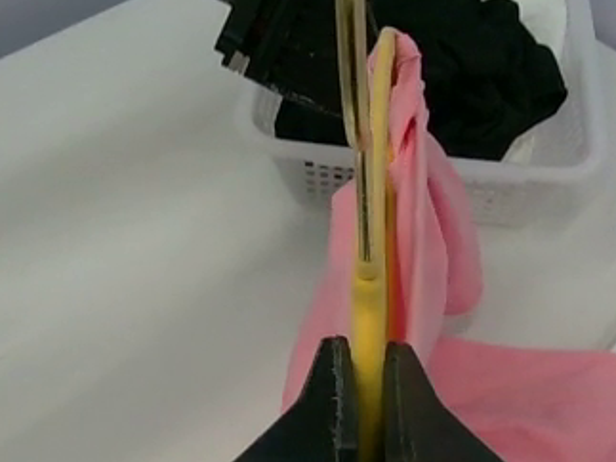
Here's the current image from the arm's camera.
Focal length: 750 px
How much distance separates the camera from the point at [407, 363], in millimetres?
126 millimetres.
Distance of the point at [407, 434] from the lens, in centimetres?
9.3 centimetres.
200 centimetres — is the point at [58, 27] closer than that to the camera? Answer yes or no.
Yes.
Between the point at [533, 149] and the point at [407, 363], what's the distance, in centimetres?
50.1 centimetres.
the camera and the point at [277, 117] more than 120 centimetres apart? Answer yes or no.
No.
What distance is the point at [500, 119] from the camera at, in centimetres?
56.1 centimetres.
